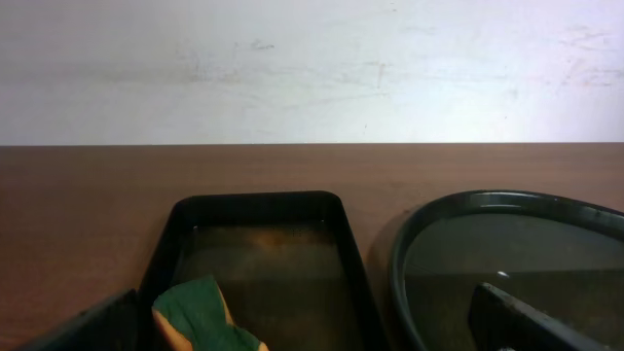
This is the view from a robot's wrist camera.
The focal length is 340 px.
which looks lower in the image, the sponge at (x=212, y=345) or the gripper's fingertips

the sponge at (x=212, y=345)

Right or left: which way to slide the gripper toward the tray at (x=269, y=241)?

left

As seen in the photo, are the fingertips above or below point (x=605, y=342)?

above

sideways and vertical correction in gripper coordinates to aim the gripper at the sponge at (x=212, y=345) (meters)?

left: 0.067 / down: 0.129

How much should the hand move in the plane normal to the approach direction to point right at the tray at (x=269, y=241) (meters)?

left: 0.044 / down: 0.150

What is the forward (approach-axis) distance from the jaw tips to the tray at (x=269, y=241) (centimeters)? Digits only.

24.2

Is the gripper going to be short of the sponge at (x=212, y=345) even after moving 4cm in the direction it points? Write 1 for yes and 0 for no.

1

